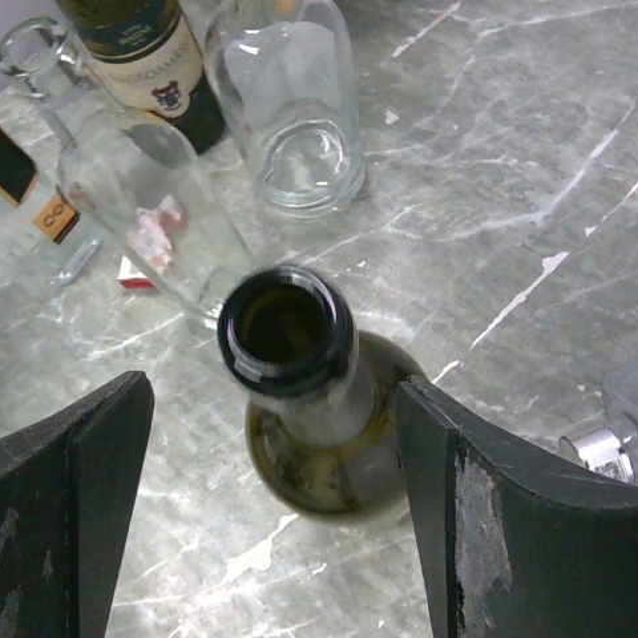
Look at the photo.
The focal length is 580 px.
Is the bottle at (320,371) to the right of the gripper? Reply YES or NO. YES.
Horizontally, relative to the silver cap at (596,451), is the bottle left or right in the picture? Left.
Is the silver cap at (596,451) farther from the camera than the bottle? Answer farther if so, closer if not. Farther.
